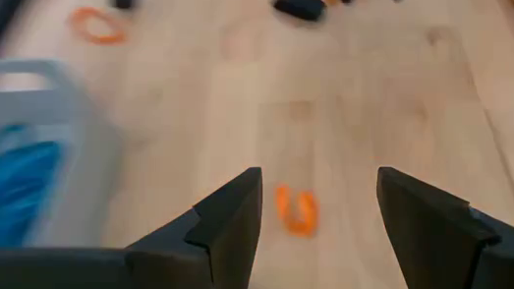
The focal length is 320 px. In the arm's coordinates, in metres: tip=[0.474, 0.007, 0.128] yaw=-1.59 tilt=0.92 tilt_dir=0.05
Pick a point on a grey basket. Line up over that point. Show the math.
Grey basket: pixel (54, 107)
Spot straight below the gripper: (324, 260)
Gap right in the image: about -0.219 m
Gap up in the image: about 0.116 m
Image right, in the arm's axes = (cos(yaw), sin(yaw)) = (cos(-1.59), sin(-1.59)) = (-0.019, -1.000)
Image up, in the arm's axes = (-sin(yaw), cos(yaw)) = (1.000, -0.019)
Move = gap right * image right + gap up * image up = -0.219 * (-0.019, -1.000) + 0.116 * (1.000, -0.019) = (0.120, 0.217) m
Target = tip + move = (0.474, 0.007) + (0.120, 0.217) = (0.594, 0.224) m
Distance to move = sqrt(0.120^2 + 0.217^2) = 0.248 m
Lined up to begin with (within 0.02 m)? 0.248 >= 0.02, so no
